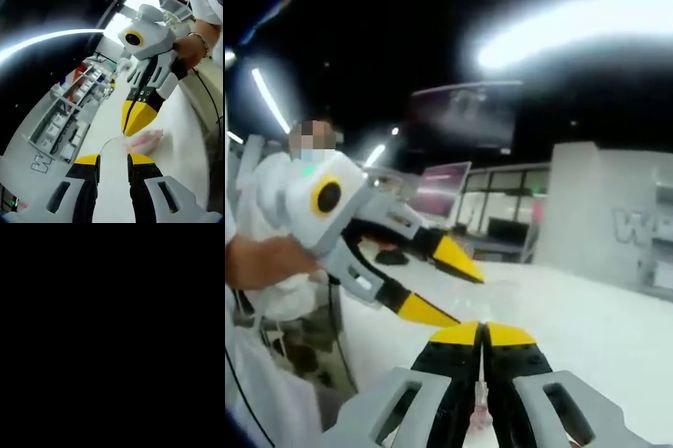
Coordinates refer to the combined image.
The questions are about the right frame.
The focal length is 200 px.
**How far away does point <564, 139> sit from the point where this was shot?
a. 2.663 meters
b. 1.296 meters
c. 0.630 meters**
a

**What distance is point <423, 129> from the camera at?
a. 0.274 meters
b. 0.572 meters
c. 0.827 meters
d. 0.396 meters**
c

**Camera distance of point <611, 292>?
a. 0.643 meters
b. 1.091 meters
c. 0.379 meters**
a

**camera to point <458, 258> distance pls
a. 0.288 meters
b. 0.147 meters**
b

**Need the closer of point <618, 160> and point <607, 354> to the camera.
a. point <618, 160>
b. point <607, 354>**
b

